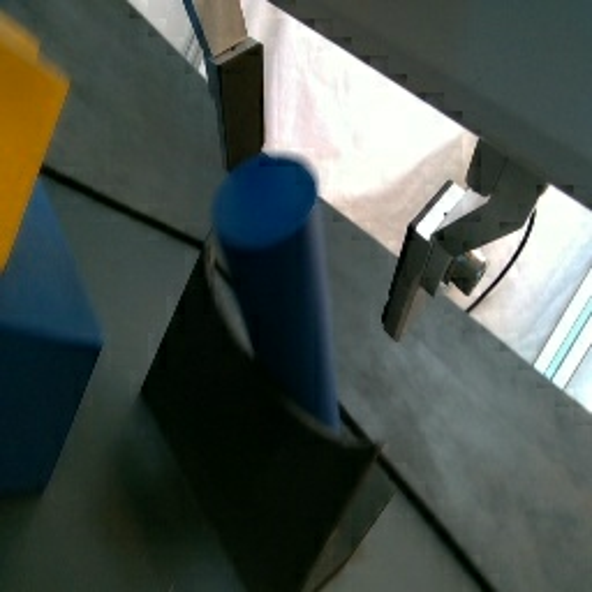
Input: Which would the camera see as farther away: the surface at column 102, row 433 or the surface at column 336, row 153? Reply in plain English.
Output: It would be the surface at column 336, row 153.
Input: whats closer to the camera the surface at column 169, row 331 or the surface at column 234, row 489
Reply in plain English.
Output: The surface at column 234, row 489 is closest.
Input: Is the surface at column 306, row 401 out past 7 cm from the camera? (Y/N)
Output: Y.
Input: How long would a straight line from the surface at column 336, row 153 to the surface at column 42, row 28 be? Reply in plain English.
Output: Best guess: 47.3 cm.
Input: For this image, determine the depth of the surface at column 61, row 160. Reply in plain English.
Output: It's about 36.4 cm away.
